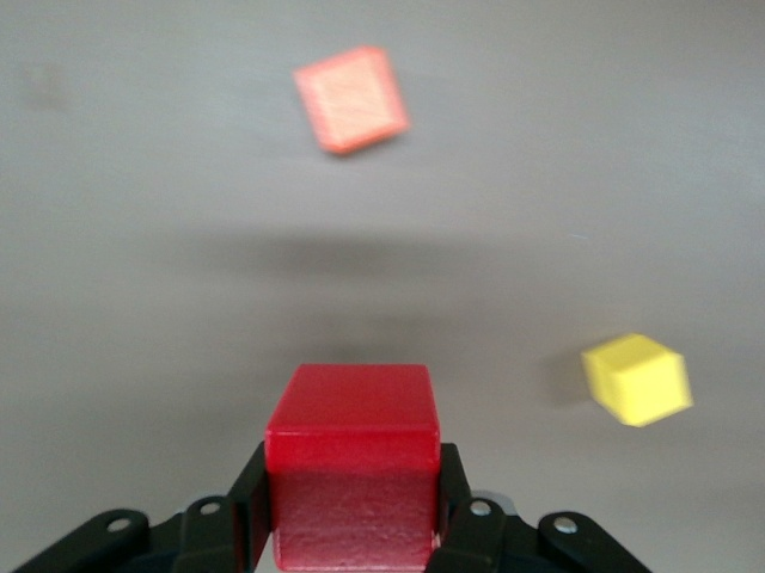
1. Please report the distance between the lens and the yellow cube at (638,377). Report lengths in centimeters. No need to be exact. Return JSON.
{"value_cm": 35}
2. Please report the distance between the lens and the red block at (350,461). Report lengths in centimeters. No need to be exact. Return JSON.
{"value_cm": 13}
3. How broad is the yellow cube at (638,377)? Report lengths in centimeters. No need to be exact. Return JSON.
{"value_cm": 8}
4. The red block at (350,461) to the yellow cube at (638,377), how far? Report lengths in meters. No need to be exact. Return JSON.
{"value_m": 0.30}
